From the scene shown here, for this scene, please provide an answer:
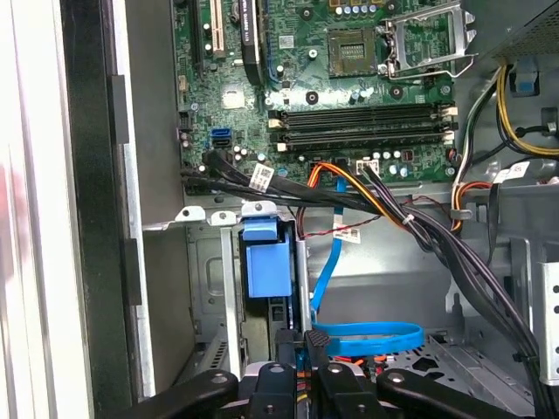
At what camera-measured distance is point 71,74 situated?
0.154 meters

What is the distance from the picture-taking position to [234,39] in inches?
11.97

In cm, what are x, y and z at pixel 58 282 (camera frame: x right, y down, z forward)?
(-21.4, 6.8, 33.6)

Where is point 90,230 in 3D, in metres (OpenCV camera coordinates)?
(-0.084, 0.008, 0.156)

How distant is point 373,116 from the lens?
0.299m

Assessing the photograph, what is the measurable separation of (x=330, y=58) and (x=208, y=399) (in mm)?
289

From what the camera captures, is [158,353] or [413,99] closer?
[158,353]

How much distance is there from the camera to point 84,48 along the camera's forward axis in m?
0.154

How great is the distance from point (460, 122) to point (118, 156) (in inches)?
11.38

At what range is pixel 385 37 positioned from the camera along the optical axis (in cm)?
30.3

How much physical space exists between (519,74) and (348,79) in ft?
0.514

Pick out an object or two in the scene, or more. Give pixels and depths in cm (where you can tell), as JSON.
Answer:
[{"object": "motherboard", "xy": [349, 78], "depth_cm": 30.6}, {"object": "flat blue wire", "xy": [371, 346]}]

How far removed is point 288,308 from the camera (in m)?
0.178

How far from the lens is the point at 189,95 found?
0.309 meters

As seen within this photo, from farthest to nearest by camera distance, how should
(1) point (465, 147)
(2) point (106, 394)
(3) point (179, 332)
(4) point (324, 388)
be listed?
(1) point (465, 147), (3) point (179, 332), (2) point (106, 394), (4) point (324, 388)

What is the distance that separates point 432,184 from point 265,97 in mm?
170

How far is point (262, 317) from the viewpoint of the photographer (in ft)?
0.581
